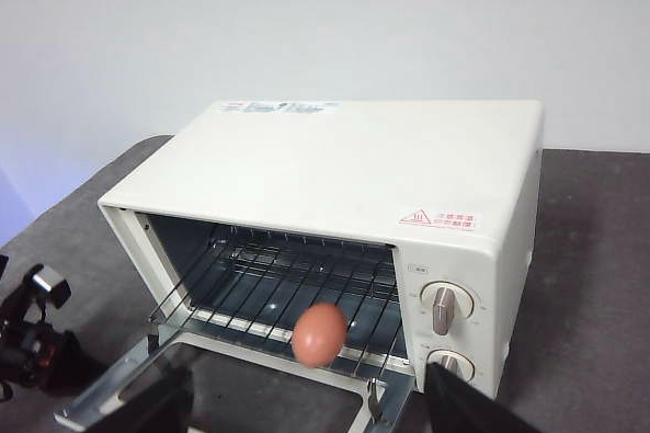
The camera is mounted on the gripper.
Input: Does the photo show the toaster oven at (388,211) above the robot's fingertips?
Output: Yes.
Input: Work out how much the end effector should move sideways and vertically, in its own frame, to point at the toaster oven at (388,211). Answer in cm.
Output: It's 5.7 cm right and 2.2 cm down.
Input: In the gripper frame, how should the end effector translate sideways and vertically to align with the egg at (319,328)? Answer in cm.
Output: You'd move 0.9 cm right and 12.0 cm down.
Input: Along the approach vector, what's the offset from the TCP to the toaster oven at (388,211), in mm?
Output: 239 mm more.
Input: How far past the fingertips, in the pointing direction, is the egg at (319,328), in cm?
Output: About 24.3 cm.
